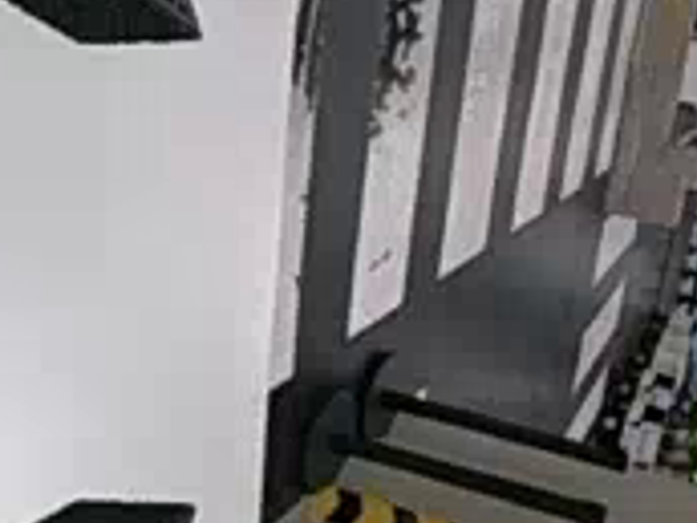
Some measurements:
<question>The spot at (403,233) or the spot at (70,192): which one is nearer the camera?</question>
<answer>The spot at (70,192), by the look of it.</answer>
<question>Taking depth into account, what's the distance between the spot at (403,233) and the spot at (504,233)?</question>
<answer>Close to 4.0 feet.</answer>
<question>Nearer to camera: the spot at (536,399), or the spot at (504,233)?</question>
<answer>The nearer one is the spot at (504,233).</answer>
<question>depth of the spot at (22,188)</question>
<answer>Around 1.5 feet.</answer>
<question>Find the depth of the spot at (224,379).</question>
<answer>Around 2.2 feet.</answer>
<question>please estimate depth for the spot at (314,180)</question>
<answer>Approximately 7.7 feet.</answer>
